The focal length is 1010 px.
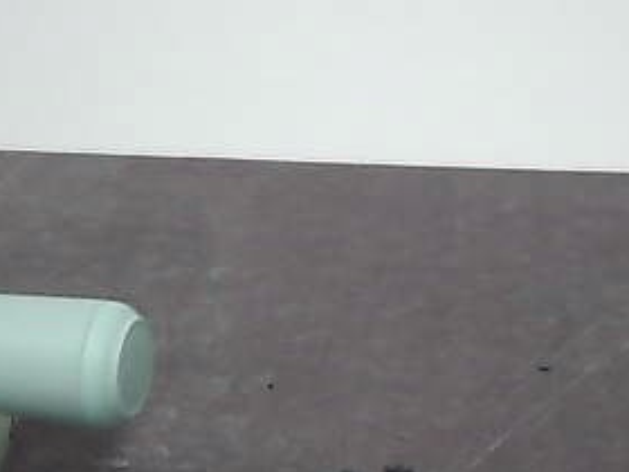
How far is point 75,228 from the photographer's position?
629mm

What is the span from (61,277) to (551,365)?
26.9 centimetres

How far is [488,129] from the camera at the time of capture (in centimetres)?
73.4

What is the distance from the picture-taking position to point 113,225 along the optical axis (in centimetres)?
63.4

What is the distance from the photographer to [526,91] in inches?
28.38

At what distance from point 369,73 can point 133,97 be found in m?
0.17

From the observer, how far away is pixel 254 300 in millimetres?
540

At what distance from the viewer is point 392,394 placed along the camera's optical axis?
45.1 centimetres

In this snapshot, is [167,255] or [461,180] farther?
[461,180]

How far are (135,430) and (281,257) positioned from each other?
0.19 meters

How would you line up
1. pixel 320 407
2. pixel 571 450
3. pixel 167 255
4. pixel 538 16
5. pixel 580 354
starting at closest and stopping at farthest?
pixel 571 450, pixel 320 407, pixel 580 354, pixel 167 255, pixel 538 16

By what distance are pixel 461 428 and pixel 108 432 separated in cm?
14.7

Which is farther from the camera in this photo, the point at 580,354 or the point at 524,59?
the point at 524,59

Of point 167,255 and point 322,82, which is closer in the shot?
point 167,255

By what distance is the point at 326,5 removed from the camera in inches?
27.99

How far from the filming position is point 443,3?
70.3cm

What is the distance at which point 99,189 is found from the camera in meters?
0.69

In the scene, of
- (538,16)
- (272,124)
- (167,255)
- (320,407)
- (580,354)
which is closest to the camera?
(320,407)

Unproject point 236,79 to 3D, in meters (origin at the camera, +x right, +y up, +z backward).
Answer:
(-0.055, 0.112, -0.736)

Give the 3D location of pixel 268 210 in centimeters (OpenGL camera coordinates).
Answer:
(-3.0, 1.7, -66.1)

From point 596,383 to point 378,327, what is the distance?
11.2cm

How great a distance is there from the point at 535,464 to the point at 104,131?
0.47m

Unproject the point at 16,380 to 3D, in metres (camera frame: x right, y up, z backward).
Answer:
(-0.071, -0.035, -0.246)
